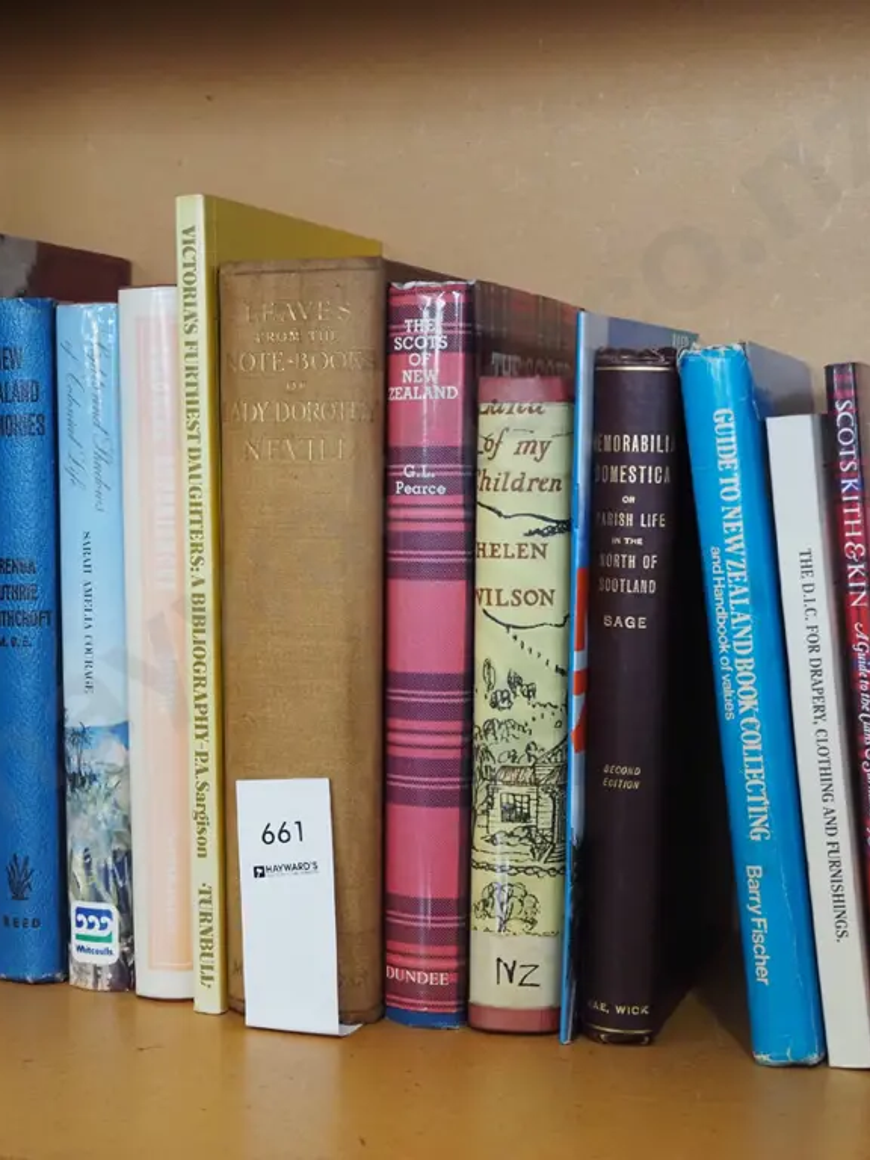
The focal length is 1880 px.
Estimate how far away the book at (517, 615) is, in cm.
60.9
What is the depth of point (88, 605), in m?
0.652
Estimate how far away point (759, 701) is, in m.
0.592
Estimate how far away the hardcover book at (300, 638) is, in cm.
62.9
